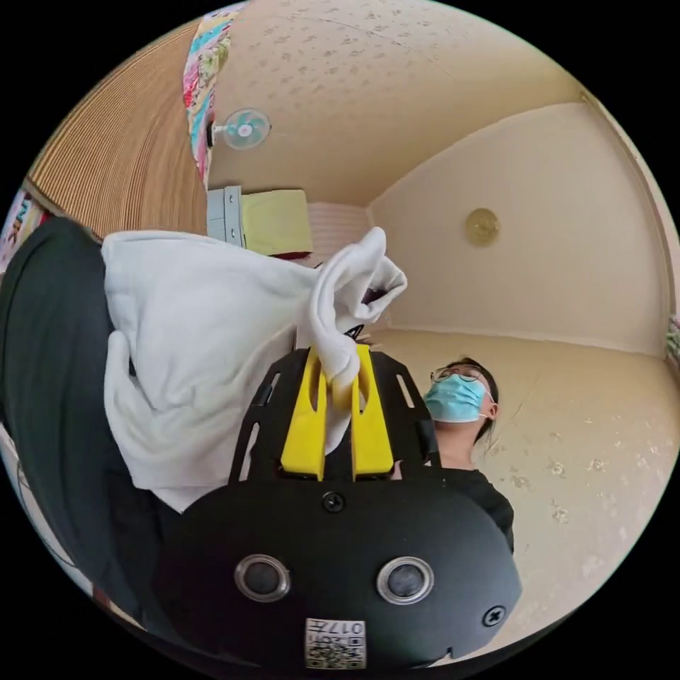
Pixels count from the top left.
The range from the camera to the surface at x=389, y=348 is 2.61 metres.
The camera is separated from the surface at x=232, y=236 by 2.20 metres.
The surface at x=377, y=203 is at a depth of 3.28 metres.
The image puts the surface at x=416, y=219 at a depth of 2.70 metres.
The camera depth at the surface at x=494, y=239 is 1.82 metres.
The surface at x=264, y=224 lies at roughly 2.46 metres from the camera.
